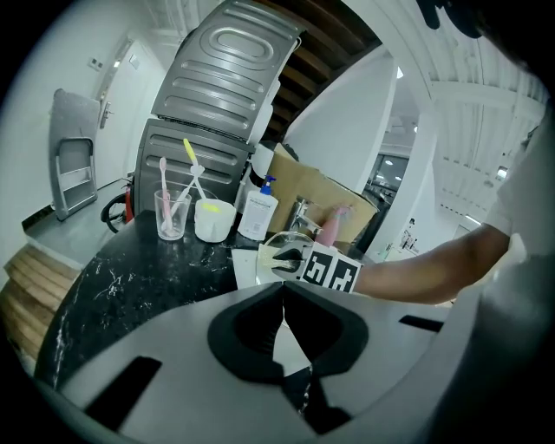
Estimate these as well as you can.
1. How far away does the cloth at pixel column 264, row 257 sit from the point where this was shot in centimetres? A rough figure will do. Don't use digits.
thirty-two centimetres
2. For my depth test, please say which of pixel column 227, row 122 and pixel column 250, row 270 is the farther object.
pixel column 227, row 122
3. I'm trying to figure out if pixel column 171, row 139 or pixel column 284, row 137 is closer to the camera. Which?
pixel column 171, row 139
4. What's the distance to pixel column 286, row 170 from the camera position in centimetres? A rough figure will do. Don't use digits.
sixty-four centimetres
